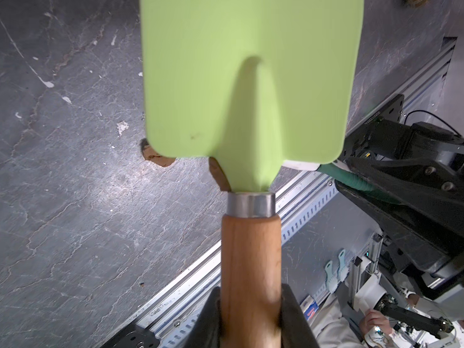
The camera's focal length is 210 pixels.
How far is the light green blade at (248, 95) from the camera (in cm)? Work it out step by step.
True size ≈ 6.9 cm
Opposite edges: (144, 95), (349, 95)
Size in the image = 349 - 144 = 205 px
Depth = focal length * true size / size in the image = 210 * 6.9 / 205 = 7.1 cm
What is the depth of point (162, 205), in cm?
23.6
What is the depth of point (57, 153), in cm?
16.6
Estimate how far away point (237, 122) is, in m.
0.072
